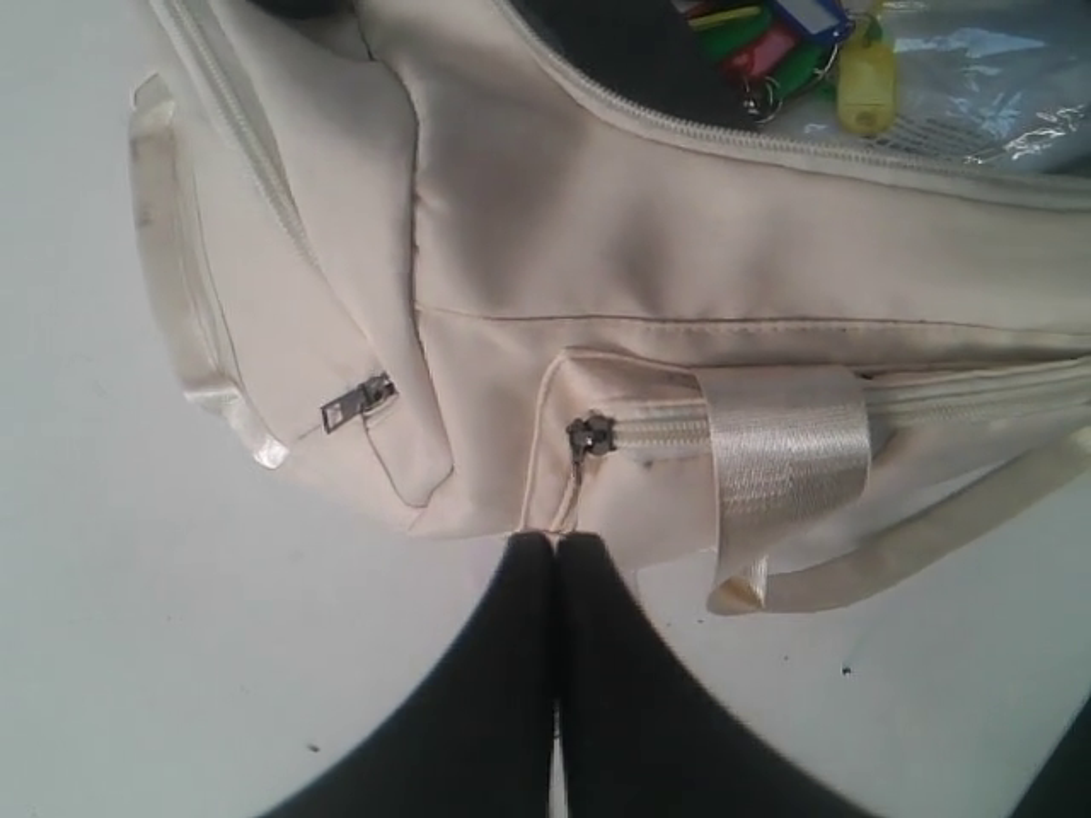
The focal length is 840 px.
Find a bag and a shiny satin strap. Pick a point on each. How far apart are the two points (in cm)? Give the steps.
Bag: at (486, 264), depth ~ 20.3 cm
Shiny satin strap: at (786, 425), depth ~ 20.4 cm
Difference in the image plane ~ 8.3 cm
Depth difference = 20.4 - 20.3 = 0.1 cm
Straight-line distance = sqrt(difference in the image plane**2 + depth difference**2) = sqrt(8.3**2 + 0.1**2) = 8.3 cm
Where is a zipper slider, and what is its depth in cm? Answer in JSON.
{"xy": [377, 391], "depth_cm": 27.9}
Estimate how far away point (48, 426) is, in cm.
37.8
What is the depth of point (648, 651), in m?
0.085
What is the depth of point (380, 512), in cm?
29.9
